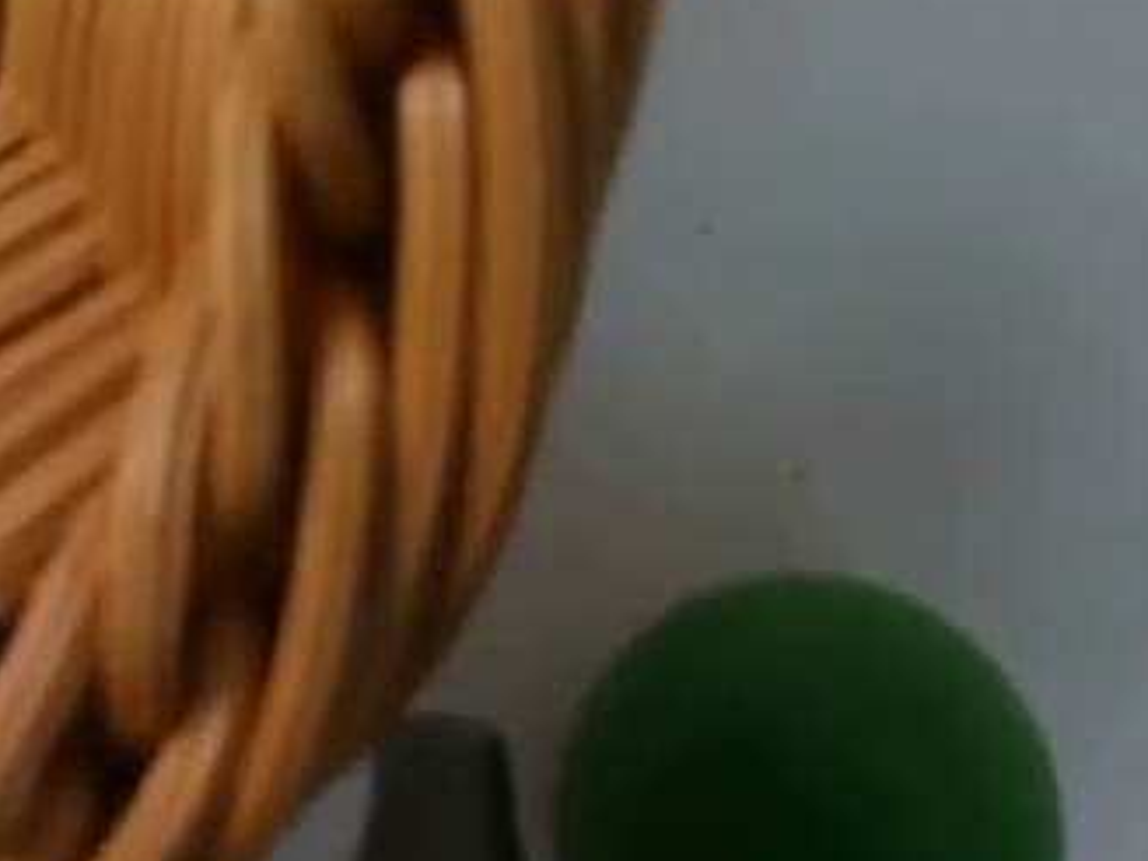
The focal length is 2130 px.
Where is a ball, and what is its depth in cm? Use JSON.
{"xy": [806, 817], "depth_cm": 17.9}
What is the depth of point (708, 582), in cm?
20.9
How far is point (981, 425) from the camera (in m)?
0.21
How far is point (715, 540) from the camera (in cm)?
21.0
